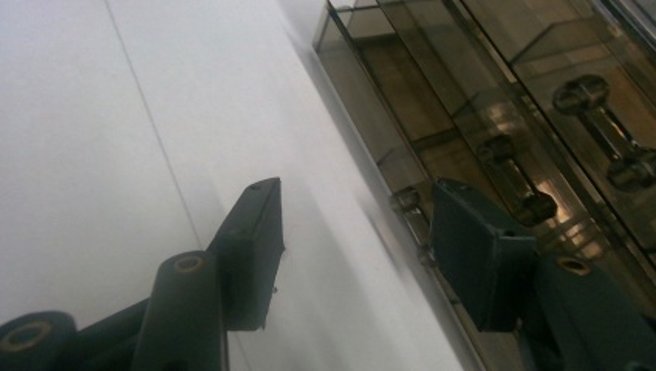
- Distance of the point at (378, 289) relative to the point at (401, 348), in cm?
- about 2.5 centimetres
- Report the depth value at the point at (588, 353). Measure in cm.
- about 4.6 centimetres
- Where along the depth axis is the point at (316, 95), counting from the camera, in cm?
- about 17.7 centimetres
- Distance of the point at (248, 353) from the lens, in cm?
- about 12.4 centimetres
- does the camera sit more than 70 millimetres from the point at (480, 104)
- yes
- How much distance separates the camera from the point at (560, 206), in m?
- about 0.115 metres
